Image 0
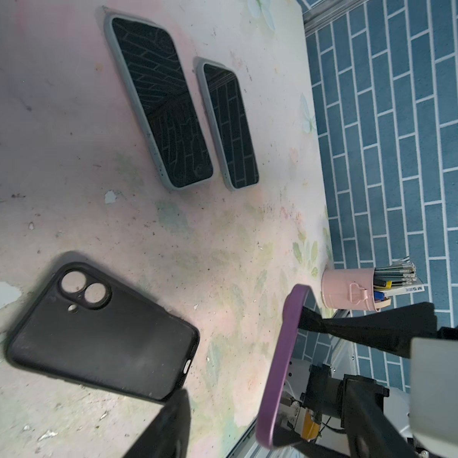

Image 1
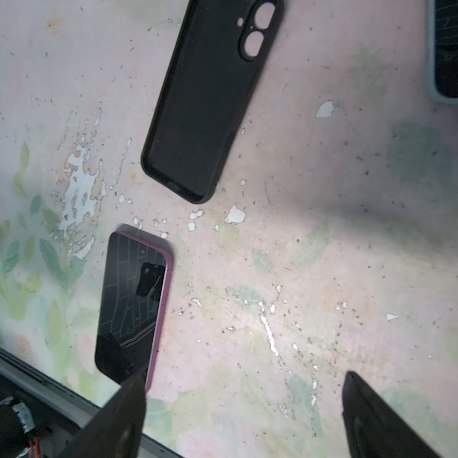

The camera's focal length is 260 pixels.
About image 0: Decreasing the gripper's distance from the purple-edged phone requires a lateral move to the right.
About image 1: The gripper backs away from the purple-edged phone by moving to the right.
